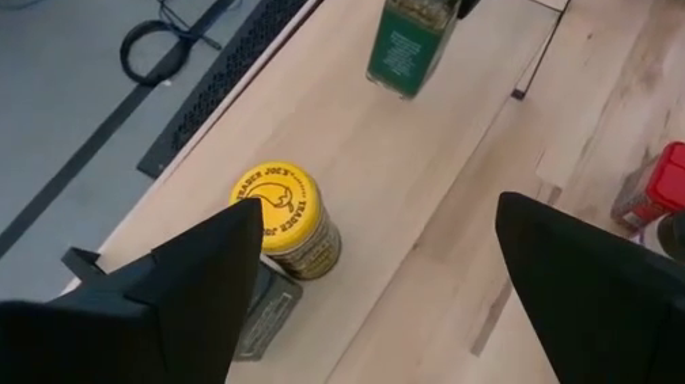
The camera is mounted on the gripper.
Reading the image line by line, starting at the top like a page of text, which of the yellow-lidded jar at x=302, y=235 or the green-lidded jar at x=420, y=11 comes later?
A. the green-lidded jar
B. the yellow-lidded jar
B
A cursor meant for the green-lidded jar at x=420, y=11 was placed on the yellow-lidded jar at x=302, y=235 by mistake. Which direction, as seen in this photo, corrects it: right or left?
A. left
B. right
B
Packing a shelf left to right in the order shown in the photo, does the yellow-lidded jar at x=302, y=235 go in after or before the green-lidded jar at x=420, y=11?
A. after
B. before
B
